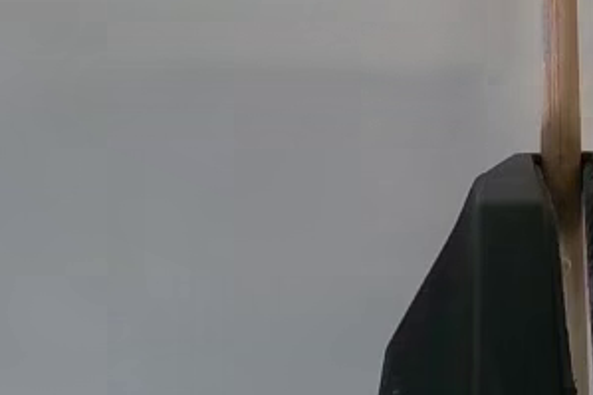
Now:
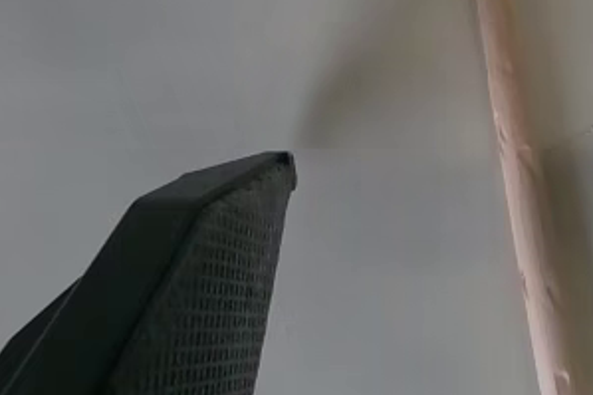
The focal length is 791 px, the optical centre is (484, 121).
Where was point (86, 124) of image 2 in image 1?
out of view
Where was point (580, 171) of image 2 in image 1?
out of view
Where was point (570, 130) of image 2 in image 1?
out of view
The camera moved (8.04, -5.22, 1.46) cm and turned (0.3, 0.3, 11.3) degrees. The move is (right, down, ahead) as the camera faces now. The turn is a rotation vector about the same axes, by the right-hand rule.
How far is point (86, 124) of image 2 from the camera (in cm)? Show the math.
Same point in image 1: out of view, so can't triangulate
Depth by eye ≈ 9.7 cm
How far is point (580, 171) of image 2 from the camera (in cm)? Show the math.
Same point in image 1: out of view, so can't triangulate
Depth by eye ≈ 10.2 cm
